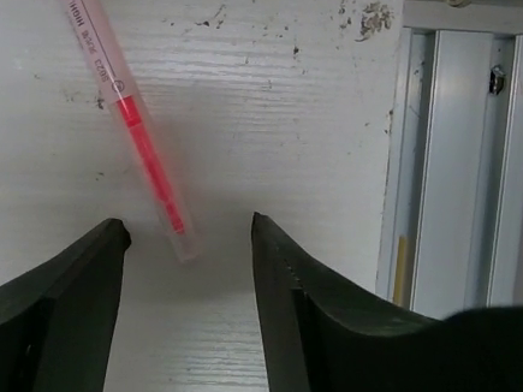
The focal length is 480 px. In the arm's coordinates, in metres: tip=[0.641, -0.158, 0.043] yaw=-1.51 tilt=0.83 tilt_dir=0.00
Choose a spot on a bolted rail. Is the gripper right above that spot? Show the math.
Bolted rail: at (461, 114)
Spot straight below the gripper: (187, 224)
Gap right in the picture ≈ 0.101 m
Gap up in the picture ≈ 0.036 m
Picture right, in the arm's axes = (cos(yaw), sin(yaw)) = (cos(-1.51), sin(-1.51)) = (0.061, -0.998)
Picture up, in the arm's axes = (-sin(yaw), cos(yaw)) = (0.998, 0.061)
Move = gap right × picture right + gap up × picture up = 0.101 × (0.061, -0.998) + 0.036 × (0.998, 0.061) = (0.042, -0.099) m
New position = tip + move = (0.641, -0.158) + (0.042, -0.099) = (0.683, -0.257) m
Distance to move = √(0.042² + (-0.099)²) = 0.108 m
Lined up (within 0.02 m)? 0.108 ≥ 0.02, so no
